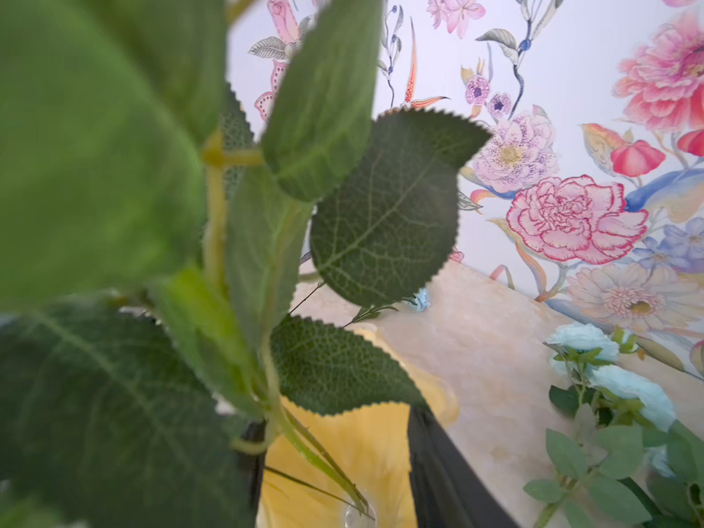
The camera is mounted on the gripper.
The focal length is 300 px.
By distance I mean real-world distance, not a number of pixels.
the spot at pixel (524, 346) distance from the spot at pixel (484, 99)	13.8 in
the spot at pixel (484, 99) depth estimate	17.3 in
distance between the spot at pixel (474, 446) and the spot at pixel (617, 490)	5.0 in
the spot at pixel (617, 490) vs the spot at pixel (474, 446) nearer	The spot at pixel (617, 490)
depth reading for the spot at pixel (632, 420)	13.9 in
